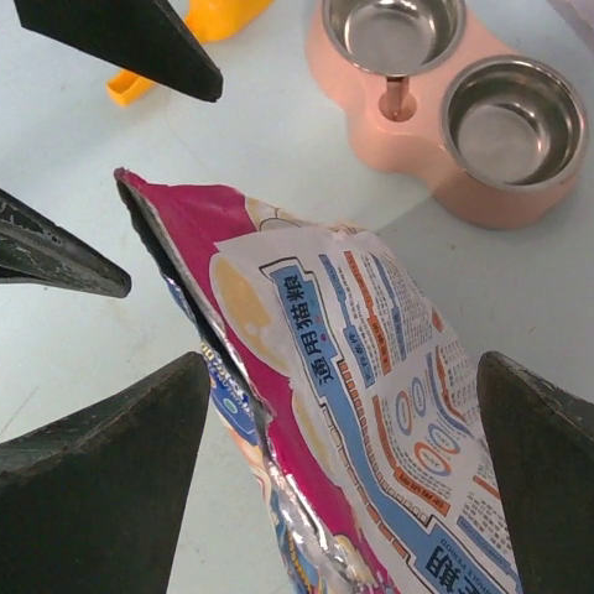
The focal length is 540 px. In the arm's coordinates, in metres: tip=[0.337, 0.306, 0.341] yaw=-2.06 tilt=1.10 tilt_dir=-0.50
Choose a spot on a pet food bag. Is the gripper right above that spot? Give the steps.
Pet food bag: pixel (343, 370)
Going straight down, the gripper lands at: (337, 383)
Offset right in the picture ~ 0.003 m
Offset up in the picture ~ 0.006 m
Picture right, in the arm's axes = (cos(yaw), sin(yaw)) = (cos(-2.06), sin(-2.06)) = (-0.470, -0.883)
Picture up, in the arm's axes = (-sin(yaw), cos(yaw)) = (0.883, -0.470)
Move = offset right * picture right + offset up * picture up = 0.003 * (-0.470, -0.883) + 0.006 * (0.883, -0.470) = (0.004, -0.005) m
New position = tip + move = (0.337, 0.306) + (0.004, -0.005) = (0.341, 0.301) m
Distance to move = sqrt(0.004**2 + (-0.005)**2) = 0.006 m
Lined up (within 0.02 m)? 0.006 < 0.02, so yes
